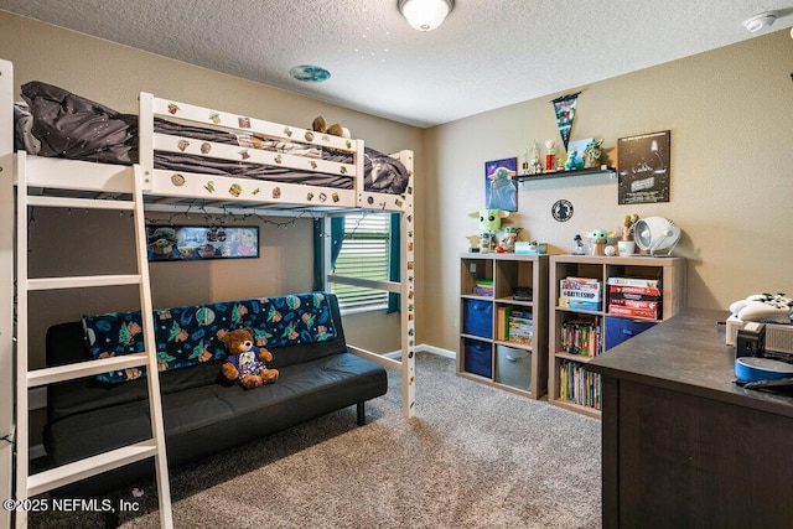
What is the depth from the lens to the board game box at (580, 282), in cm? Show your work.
Opposite edges: (559, 282), (601, 285)
Real size parallel to the image plane ≈ 31.4 cm
Size in the image = √((601 − 559)² + (285 − 282)²) = 42 px
Focal length ≈ 390 px
Depth = focal length × real size / size in the image = 390 × 31.4 / 42 = 291.6 cm
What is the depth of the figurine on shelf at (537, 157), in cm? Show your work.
Opposite edges: (537, 141), (537, 173)
Real size parallel to the image plane ≈ 28.3 cm
Size in the image = 173 − 141 = 32 px
Depth = focal length × real size / size in the image = 390 × 28.3 / 32 = 344.9 cm
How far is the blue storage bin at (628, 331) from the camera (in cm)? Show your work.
Opposite edges: (604, 350), (656, 323)
Real size parallel to the image plane ≈ 40.9 cm
Size in the image = √((656 − 604)² + (350 − 323)²) = 59 px
Depth = focal length × real size / size in the image = 390 × 40.9 / 59 = 270.4 cm
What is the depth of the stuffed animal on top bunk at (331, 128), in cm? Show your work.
Opposite edges: (311, 124), (350, 132)
Real size parallel to the image plane ≈ 24.9 cm
Size in the image = √((350 − 311)² + (132 − 124)²) = 40 px
Depth = focal length × real size / size in the image = 390 × 24.9 / 40 = 242.8 cm
